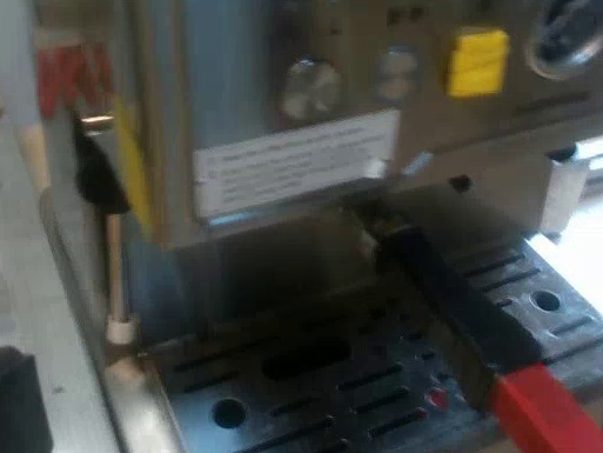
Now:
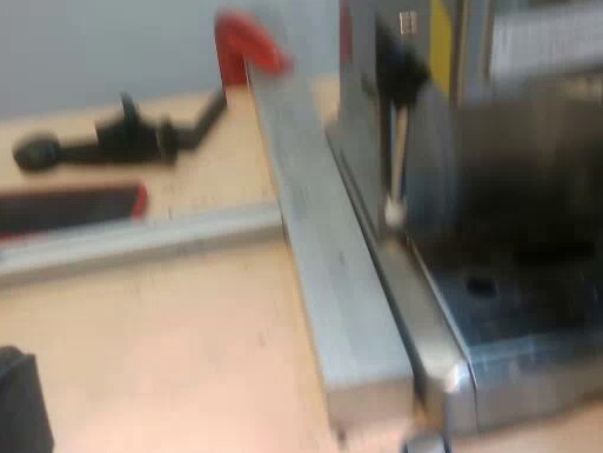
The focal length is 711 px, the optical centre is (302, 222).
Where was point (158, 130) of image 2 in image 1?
out of view
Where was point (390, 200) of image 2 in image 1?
[113, 320]
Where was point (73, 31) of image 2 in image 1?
out of view
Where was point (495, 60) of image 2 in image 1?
[203, 200]
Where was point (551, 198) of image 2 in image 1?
[303, 288]
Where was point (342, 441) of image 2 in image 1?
out of view
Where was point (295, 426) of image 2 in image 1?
out of view
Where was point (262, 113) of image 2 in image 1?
out of view
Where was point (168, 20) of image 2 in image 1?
out of view
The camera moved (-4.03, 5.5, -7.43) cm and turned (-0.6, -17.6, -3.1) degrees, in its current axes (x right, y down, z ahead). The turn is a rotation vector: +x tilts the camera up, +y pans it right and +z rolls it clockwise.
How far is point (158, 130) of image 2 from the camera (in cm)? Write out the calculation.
Same point in image 1: out of view, so can't triangulate
Estimated depth ≈ 65.0 cm
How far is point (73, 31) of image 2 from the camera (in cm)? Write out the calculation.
Same point in image 1: out of view, so can't triangulate
Estimated depth ≈ 78.7 cm
